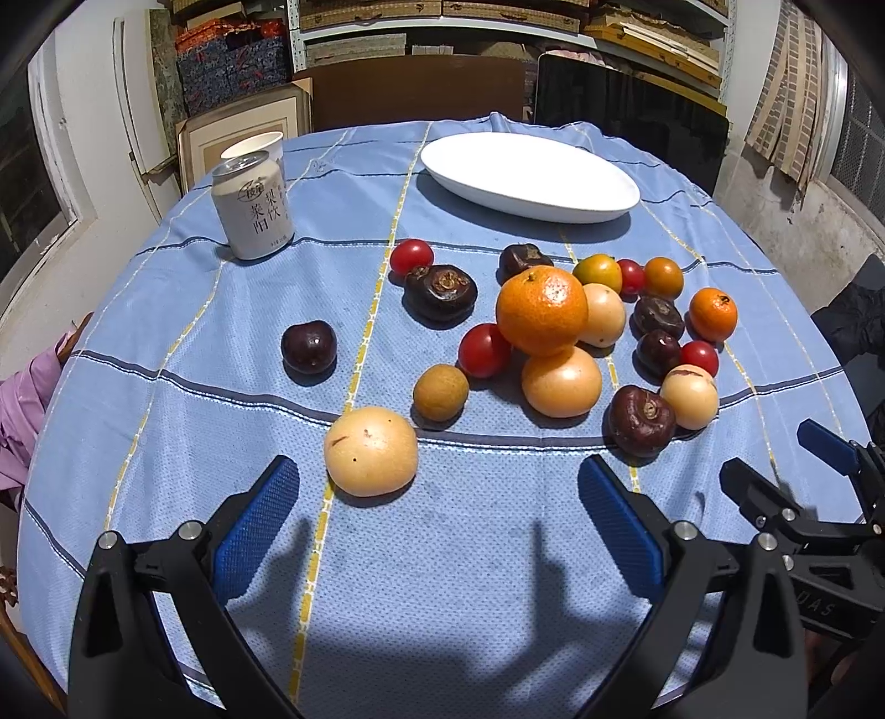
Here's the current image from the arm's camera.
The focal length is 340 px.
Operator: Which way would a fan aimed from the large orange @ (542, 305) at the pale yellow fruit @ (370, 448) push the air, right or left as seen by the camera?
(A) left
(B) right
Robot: (A) left
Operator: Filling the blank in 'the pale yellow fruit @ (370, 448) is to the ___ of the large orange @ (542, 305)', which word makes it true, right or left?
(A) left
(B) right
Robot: (A) left
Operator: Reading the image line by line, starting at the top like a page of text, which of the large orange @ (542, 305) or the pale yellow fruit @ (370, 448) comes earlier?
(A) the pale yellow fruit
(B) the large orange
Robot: (B) the large orange
